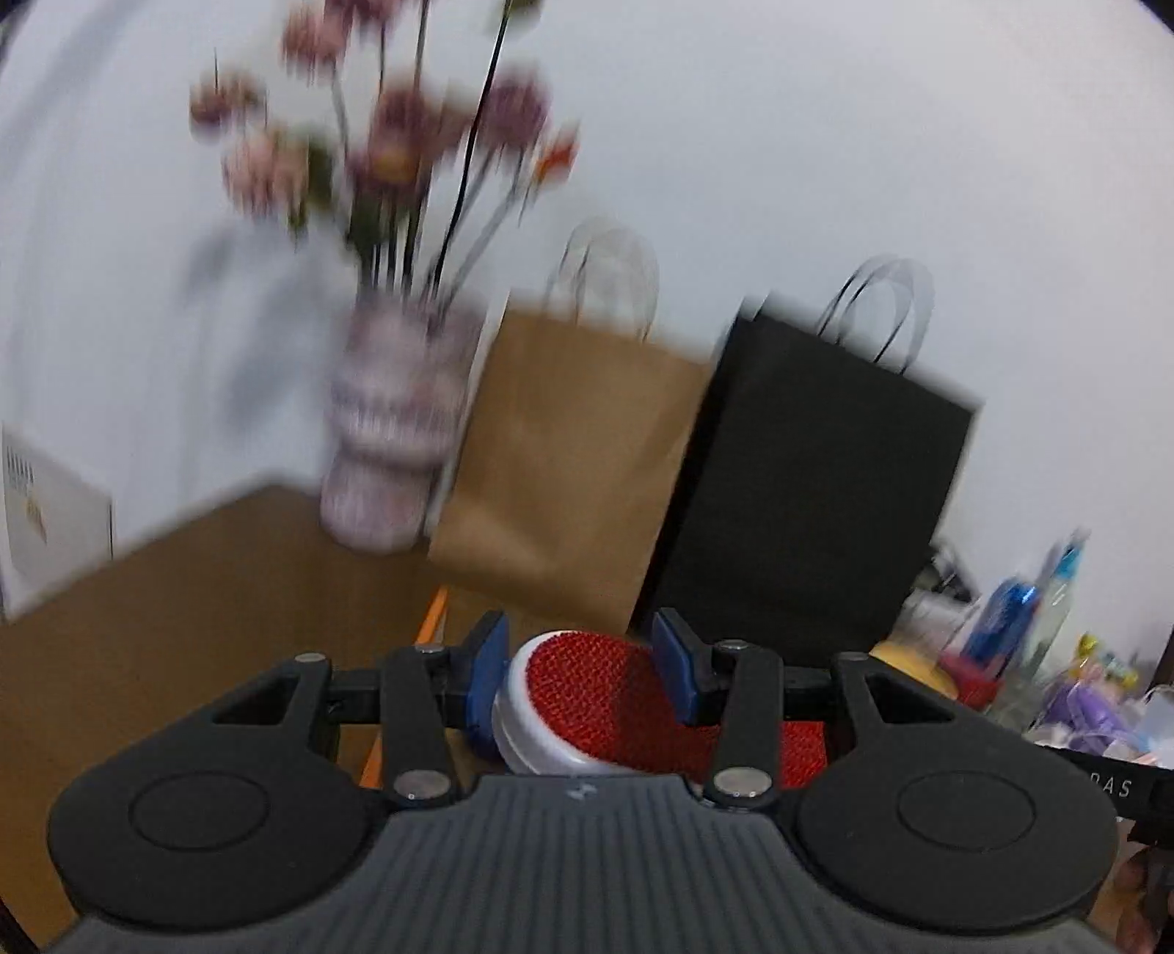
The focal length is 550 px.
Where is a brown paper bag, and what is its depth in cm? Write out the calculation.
Position in the image: (580, 419)
Opposite edges: (524, 604), (609, 329)
Size in the image = √((609 - 524)² + (604 - 329)²) = 288 px
Actual size ≈ 26.7 cm
Distance = focal length · actual size / size in the image = 550 · 26.7 / 288 = 51.0 cm
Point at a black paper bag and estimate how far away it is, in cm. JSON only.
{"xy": [821, 459], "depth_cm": 44.7}
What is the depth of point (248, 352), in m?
0.552
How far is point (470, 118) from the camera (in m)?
0.320
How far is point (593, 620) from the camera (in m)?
0.503
